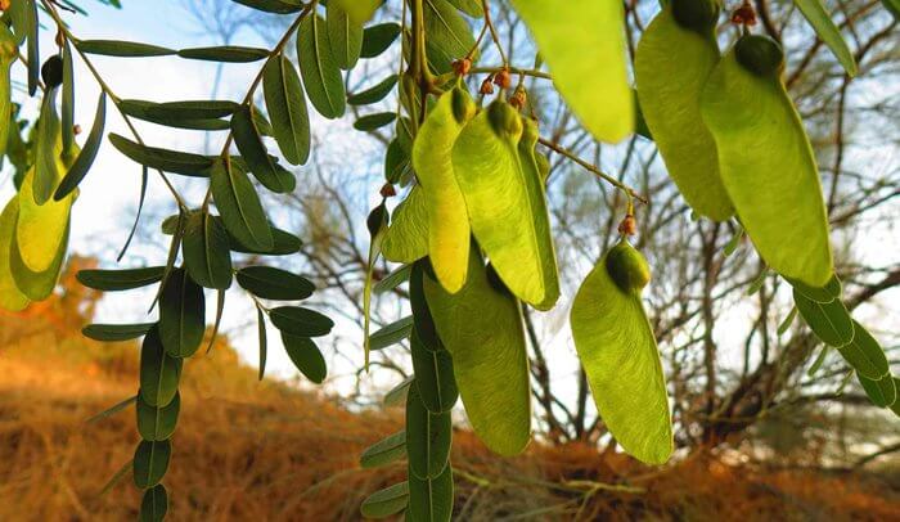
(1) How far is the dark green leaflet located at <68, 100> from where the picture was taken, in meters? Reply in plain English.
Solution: In this image, the depth of the dark green leaflet located at <68, 100> is roughly 0.378 meters.
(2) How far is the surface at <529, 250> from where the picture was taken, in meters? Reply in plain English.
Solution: In this image, the depth of the surface at <529, 250> is roughly 0.243 meters.
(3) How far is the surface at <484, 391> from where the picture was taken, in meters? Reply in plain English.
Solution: In this image, the depth of the surface at <484, 391> is roughly 0.272 meters.
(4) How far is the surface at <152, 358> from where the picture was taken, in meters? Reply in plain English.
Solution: In this image, the depth of the surface at <152, 358> is roughly 0.400 meters.
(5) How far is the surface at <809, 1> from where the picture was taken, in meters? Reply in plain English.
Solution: In this image, the depth of the surface at <809, 1> is roughly 0.256 meters.
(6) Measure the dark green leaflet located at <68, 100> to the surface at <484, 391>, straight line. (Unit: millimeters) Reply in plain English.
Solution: The estimated distance from the surface at <484, 391> to the dark green leaflet located at <68, 100> is 179 millimeters.
